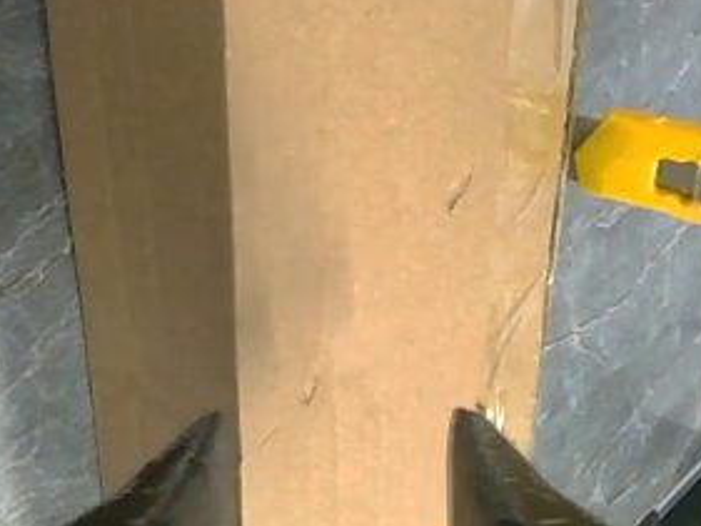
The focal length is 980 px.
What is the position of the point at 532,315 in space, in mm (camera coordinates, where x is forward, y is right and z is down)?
(221, 41, 12)

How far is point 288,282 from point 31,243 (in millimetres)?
54

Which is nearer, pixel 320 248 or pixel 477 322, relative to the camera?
pixel 320 248

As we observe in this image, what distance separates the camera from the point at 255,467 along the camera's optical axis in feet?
0.547

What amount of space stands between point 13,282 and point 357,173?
6.9 cm

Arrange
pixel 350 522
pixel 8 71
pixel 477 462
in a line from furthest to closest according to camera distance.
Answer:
pixel 350 522
pixel 8 71
pixel 477 462

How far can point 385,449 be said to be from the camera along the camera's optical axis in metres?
0.194

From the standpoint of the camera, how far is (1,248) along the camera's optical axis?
0.583 feet

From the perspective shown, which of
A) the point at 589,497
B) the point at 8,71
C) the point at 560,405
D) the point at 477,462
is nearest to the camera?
the point at 477,462

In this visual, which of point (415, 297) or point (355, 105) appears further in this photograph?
point (415, 297)

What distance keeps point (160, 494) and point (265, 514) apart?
7.0cm

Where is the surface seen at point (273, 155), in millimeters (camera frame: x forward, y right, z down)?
(149, -12, -16)

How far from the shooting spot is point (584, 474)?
1.292 feet

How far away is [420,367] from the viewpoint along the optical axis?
0.636ft

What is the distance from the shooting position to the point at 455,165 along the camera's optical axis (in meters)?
0.183

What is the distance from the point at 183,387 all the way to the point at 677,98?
0.818ft

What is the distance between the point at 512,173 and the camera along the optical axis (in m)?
0.198

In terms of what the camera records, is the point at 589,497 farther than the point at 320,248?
Yes

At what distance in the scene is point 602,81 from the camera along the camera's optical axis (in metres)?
0.315

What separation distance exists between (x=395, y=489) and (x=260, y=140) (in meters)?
0.087

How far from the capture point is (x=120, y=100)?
0.527 feet

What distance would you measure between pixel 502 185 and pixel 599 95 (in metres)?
0.135

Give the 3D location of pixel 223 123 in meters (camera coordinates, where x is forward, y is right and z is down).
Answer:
(0.142, -0.018, -0.020)
